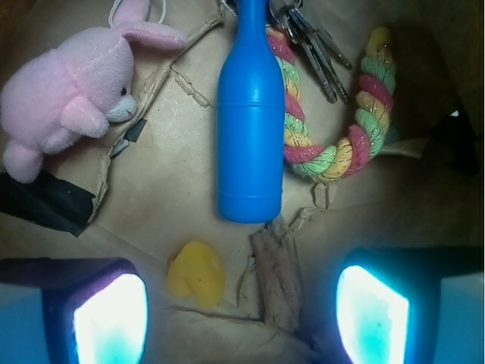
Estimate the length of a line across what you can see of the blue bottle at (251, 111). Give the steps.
Physical span ≈ 3.1 cm
Edge pixels: (217, 111), (283, 111)
Span in pixels = 283 - 217 = 66 px
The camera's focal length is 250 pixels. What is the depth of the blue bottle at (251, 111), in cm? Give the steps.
Distance = focal length · physical span / span in pixels = 250 · 3.1 / 66 = 11.7 cm
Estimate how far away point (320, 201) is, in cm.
14.8
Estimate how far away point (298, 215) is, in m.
0.148
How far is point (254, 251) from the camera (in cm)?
14.4
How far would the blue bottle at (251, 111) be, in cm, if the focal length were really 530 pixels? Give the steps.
Distance = focal length · physical span / span in pixels = 530 · 3.1 / 66 = 24.9 cm
